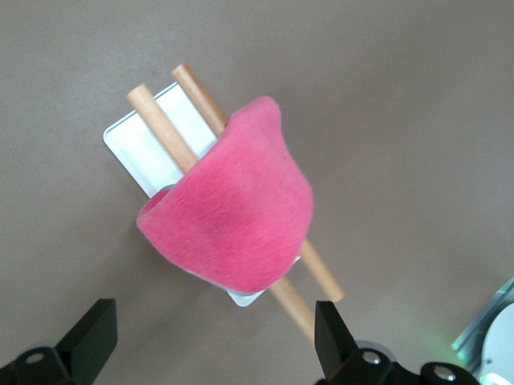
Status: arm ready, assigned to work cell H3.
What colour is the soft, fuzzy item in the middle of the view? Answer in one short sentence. The fuzzy item is bright pink.
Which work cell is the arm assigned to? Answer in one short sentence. The arm is assigned to work cell H3.
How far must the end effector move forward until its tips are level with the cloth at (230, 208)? About 6.2 centimetres
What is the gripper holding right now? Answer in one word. Nothing
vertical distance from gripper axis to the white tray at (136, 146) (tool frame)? 8.0 centimetres up
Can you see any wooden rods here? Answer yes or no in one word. Yes
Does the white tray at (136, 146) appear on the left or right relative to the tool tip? Left
